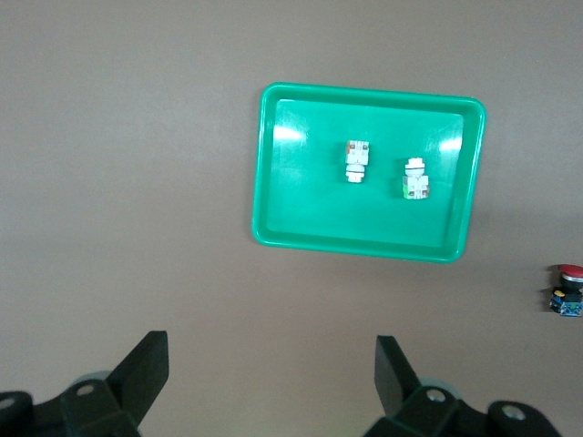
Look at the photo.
Are you pointing at the shallow green plastic tray at column 269, row 200 closely enough that the miss is under 1.7 inches?
Answer: No
